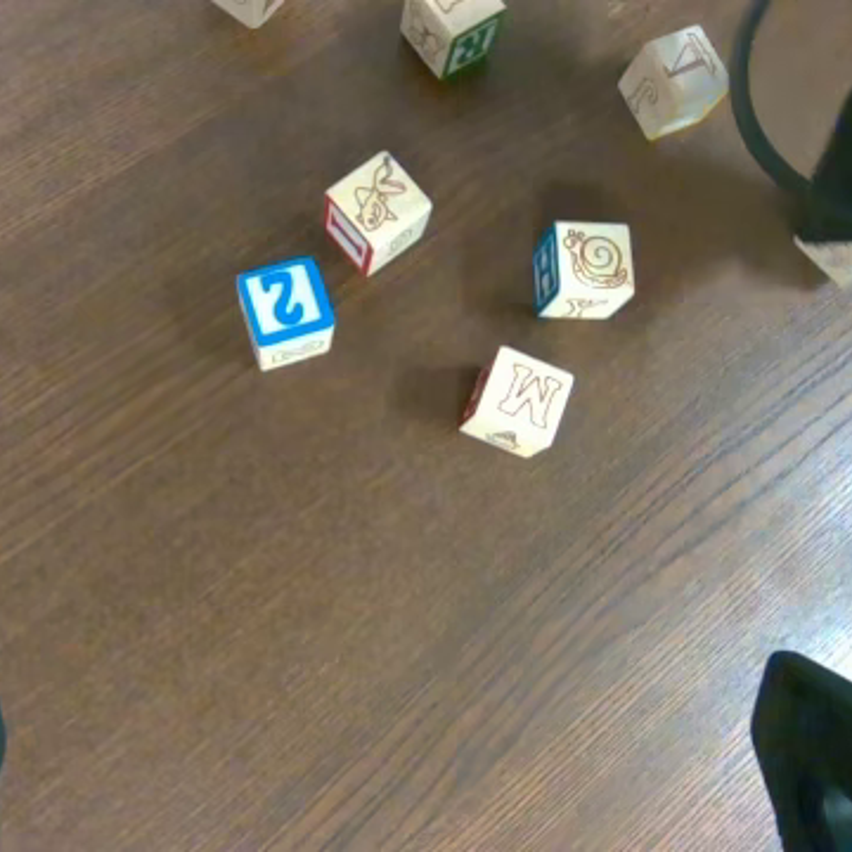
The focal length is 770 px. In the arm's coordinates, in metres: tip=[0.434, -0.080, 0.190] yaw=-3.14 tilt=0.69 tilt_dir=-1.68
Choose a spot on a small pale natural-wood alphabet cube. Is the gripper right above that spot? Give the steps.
Small pale natural-wood alphabet cube: at (519, 398)
Going straight down, the gripper lands at: (330, 638)
Offset right in the image ≈ 0.066 m
Offset up in the image ≈ 0.087 m
Image right, in the arm's axes = (cos(yaw), sin(yaw)) = (cos(-3.14), sin(-3.14)) = (-1.000, -0.002)
Image up, in the arm's axes = (-sin(yaw), cos(yaw)) = (0.002, -1.000)
Move = offset right × image right + offset up × image up = 0.066 × (-1.000, -0.002) + 0.087 × (0.002, -1.000) = (-0.066, -0.087) m
Target = tip + move = (0.434, -0.080) + (-0.066, -0.087) = (0.368, -0.167) m
Distance to move = √((-0.066)² + (-0.087)²) = 0.109 m
Lined up (within 0.02 m)? 0.109 ≥ 0.02, so no
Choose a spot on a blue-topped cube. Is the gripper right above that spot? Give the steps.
Blue-topped cube: at (282, 297)
Going straight down, the gripper lands at: (330, 638)
Offset right in the image ≈ -0.022 m
Offset up in the image ≈ 0.121 m
Image right, in the arm's axes = (cos(yaw), sin(yaw)) = (cos(-3.14), sin(-3.14)) = (-1.000, -0.002)
Image up, in the arm's axes = (-sin(yaw), cos(yaw)) = (0.002, -1.000)
Move = offset right × image right + offset up × image up = -0.022 × (-1.000, -0.002) + 0.121 × (0.002, -1.000) = (0.022, -0.121) m
Target = tip + move = (0.434, -0.080) + (0.022, -0.121) = (0.456, -0.201) m
Distance to move = √(0.022² + (-0.121)²) = 0.123 m
Lined up (within 0.02 m)? 0.123 ≥ 0.02, so no
